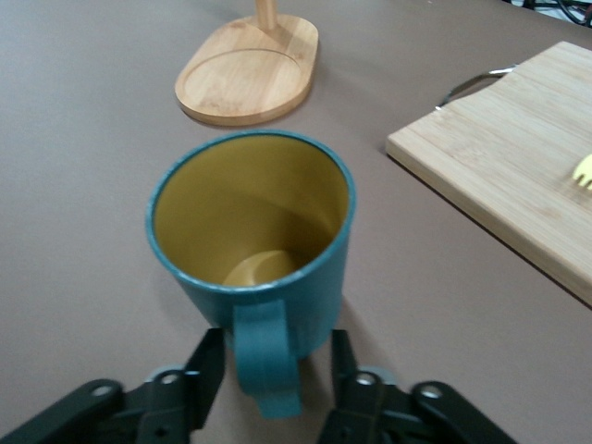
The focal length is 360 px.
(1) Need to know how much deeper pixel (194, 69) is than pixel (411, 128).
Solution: 94 millimetres
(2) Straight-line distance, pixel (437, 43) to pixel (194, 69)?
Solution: 273 millimetres
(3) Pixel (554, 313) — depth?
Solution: 203 millimetres
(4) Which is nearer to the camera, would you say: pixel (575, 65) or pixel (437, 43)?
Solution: Pixel (575, 65)
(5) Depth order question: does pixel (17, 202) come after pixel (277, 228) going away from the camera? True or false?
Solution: True
